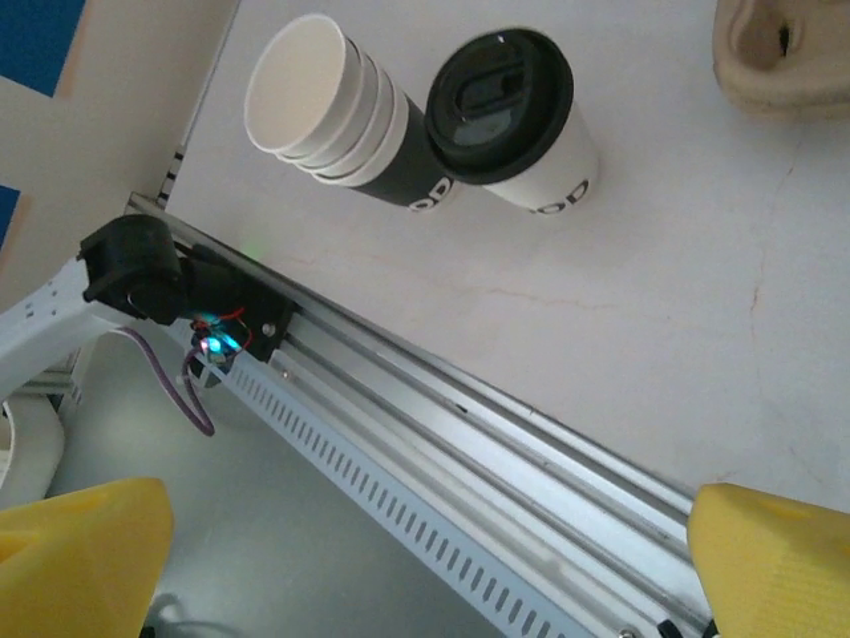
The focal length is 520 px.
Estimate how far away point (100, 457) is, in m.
0.70
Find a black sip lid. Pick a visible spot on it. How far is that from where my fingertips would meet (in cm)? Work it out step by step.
Where the fingertips would meet: at (429, 505), depth ≈ 9.4 cm
Black sip lid: at (500, 99), depth ≈ 27.2 cm
Forward = object depth - fingertip depth = 27.2 - 9.4 = 17.8 cm
Right of the fingertips ≈ 3.9 cm
Down from the fingertips ≈ -14.9 cm
Straight-line distance = √(forward² + right² + down²) = √(17.8² + 3.9² + (-14.9)²) = 23.5 cm
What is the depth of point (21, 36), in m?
0.60
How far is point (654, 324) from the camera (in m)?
0.33
